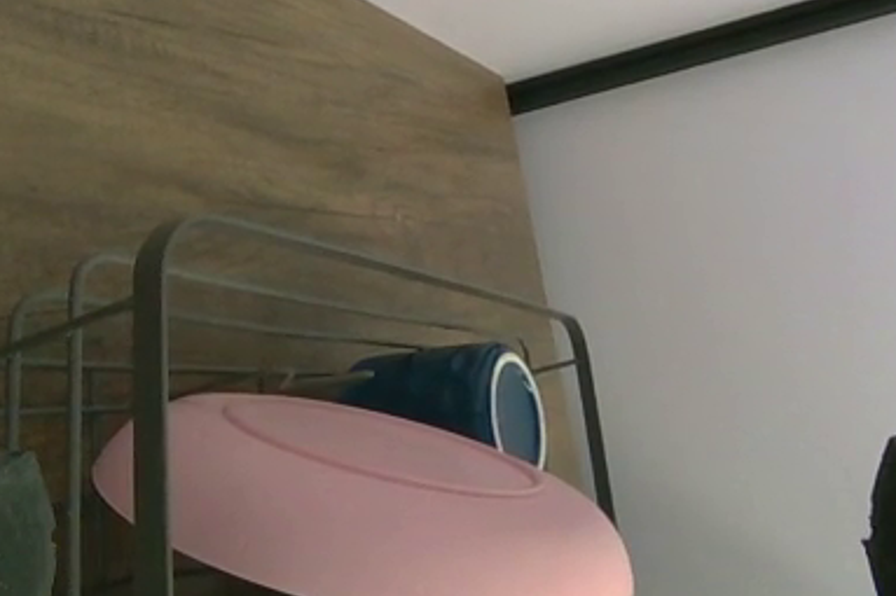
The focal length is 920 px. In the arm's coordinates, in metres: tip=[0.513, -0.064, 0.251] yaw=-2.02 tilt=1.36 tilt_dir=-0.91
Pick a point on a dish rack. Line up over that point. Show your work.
Dish rack: at (150, 396)
Where the gripper would land: left of the image
Error right in the image ≈ 0.072 m
Error up in the image ≈ 0.060 m
Image right, in the arm's axes = (cos(yaw), sin(yaw)) = (cos(-2.02), sin(-2.02)) = (-0.434, -0.901)
Image up, in the arm's axes = (-sin(yaw), cos(yaw)) = (0.901, -0.434)
Move = error right · image right + error up · image up = 0.072 · (-0.434, -0.901) + 0.060 · (0.901, -0.434) = (0.023, -0.091) m
Goal = tip + move = (0.513, -0.064) + (0.023, -0.091) = (0.536, -0.155) m
Distance to move = √(0.023² + (-0.091)²) = 0.094 m
Lined up before the move (within 0.02 m)? 0.094 ≥ 0.02, so no
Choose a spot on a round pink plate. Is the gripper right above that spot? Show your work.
Round pink plate: at (375, 501)
Where the gripper would land: left of the image
Error right in the image ≈ 0.161 m
Error up in the image ≈ 0.057 m
Image right, in the arm's axes = (cos(yaw), sin(yaw)) = (cos(-2.02), sin(-2.02)) = (-0.434, -0.901)
Image up, in the arm's axes = (-sin(yaw), cos(yaw)) = (0.901, -0.434)
Move = error right · image right + error up · image up = 0.161 · (-0.434, -0.901) + 0.057 · (0.901, -0.434) = (-0.019, -0.170) m
Goal = tip + move = (0.513, -0.064) + (-0.019, -0.170) = (0.494, -0.234) m
Distance to move = √((-0.019)² + (-0.170)²) = 0.171 m
Lined up (within 0.02 m)? 0.171 ≥ 0.02, so no
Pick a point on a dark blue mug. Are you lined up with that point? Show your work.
Dark blue mug: at (445, 391)
Where the gripper would land: left of the image
Error right in the image ≈ 0.314 m
Error up in the image ≈ 0.160 m
Image right, in the arm's axes = (cos(yaw), sin(yaw)) = (cos(-2.02), sin(-2.02)) = (-0.434, -0.901)
Image up, in the arm's axes = (-sin(yaw), cos(yaw)) = (0.901, -0.434)
Move = error right · image right + error up · image up = 0.314 · (-0.434, -0.901) + 0.160 · (0.901, -0.434) = (0.008, -0.352) m
Goal = tip + move = (0.513, -0.064) + (0.008, -0.352) = (0.521, -0.416) m
Distance to move = √(0.008² + (-0.352)²) = 0.352 m
Lined up (within 0.02 m)? 0.352 ≥ 0.02, so no
